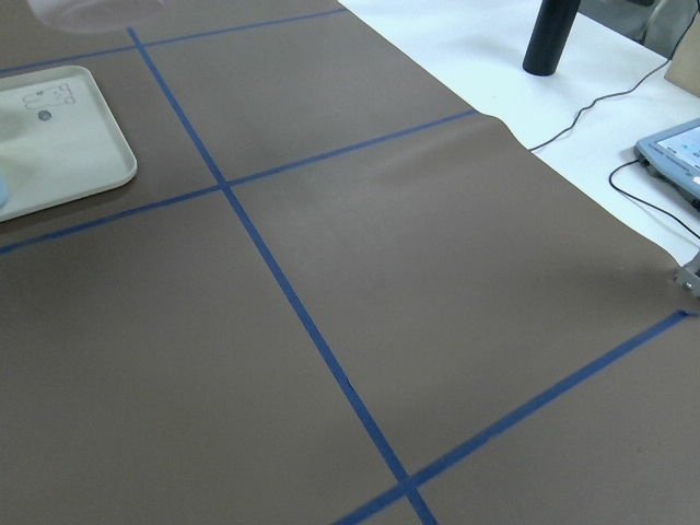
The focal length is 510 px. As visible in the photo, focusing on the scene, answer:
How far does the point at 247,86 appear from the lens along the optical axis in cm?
77.4

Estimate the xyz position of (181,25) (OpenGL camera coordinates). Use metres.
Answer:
(-0.305, 0.421, -0.903)

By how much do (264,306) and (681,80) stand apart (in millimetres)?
1043

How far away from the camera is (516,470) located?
0.401 meters

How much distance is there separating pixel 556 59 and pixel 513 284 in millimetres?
720

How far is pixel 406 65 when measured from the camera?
84.8 cm

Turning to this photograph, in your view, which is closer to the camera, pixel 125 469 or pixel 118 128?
pixel 125 469

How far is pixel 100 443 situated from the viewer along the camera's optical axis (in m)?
0.398

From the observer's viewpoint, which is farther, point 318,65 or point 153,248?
point 318,65

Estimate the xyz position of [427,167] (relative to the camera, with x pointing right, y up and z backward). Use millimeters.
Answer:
(99, 121, -661)

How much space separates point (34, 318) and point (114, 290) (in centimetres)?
7.3

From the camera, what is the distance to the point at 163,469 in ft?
1.269

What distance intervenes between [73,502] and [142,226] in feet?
0.952

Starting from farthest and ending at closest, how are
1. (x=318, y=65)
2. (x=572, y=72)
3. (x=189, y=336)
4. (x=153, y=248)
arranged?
(x=572, y=72) → (x=318, y=65) → (x=153, y=248) → (x=189, y=336)

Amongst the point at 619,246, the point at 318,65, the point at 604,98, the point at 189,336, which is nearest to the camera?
the point at 189,336

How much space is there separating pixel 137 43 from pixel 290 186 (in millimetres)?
458

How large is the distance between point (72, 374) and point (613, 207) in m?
0.764

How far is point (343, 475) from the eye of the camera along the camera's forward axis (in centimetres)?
39.2

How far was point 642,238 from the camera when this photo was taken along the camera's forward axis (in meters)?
0.591

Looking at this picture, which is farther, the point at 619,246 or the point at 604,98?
the point at 604,98

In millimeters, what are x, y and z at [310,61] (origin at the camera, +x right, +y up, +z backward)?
(-68, 330, -838)

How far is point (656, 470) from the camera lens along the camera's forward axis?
40.7 cm

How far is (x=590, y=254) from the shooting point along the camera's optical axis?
57.1 centimetres
